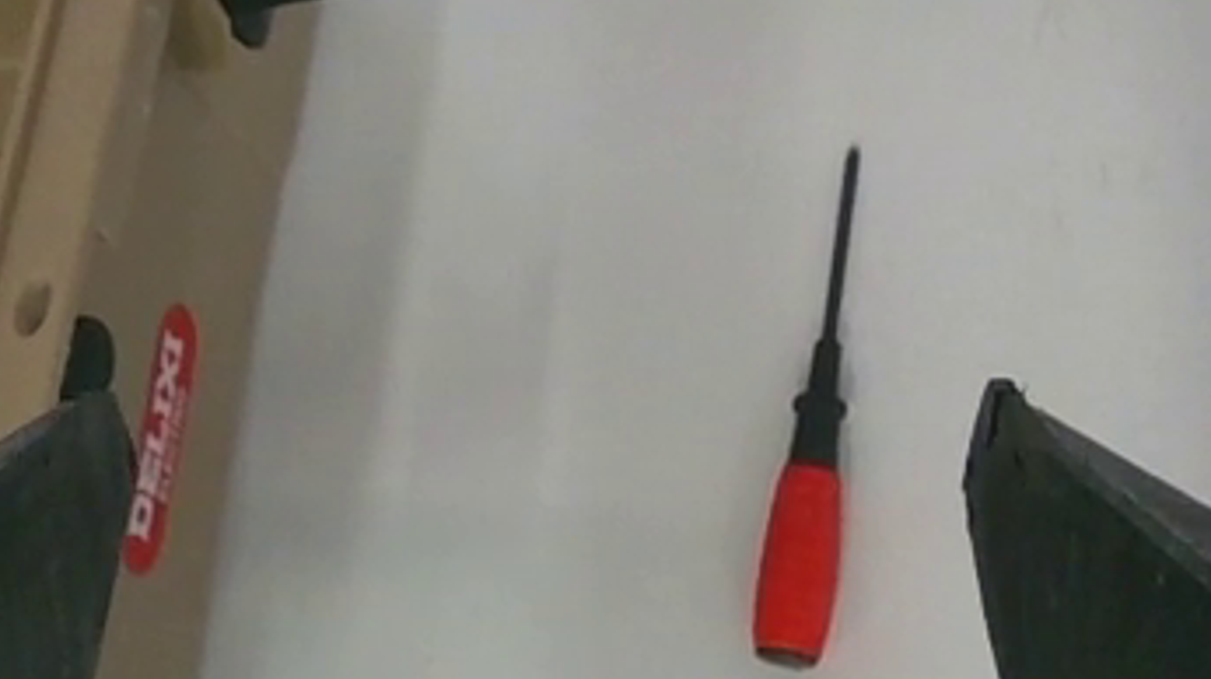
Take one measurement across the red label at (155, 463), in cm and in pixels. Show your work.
Real size ~ 7.8 cm
Endpoints: (135, 573), (185, 304)
Size in the image = sqrt((185 - 135)**2 + (573 - 304)**2) = 274 px
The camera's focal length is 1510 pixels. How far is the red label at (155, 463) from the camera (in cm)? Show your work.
Distance = focal length * real size / size in the image = 1510 * 7.8 / 274 = 43.0 cm
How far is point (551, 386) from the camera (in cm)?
48.4
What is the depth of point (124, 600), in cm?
41.2
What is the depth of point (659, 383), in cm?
47.7
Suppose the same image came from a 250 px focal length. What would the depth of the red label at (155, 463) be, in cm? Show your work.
Distance = focal length * real size / size in the image = 250 * 7.8 / 274 = 7.1 cm
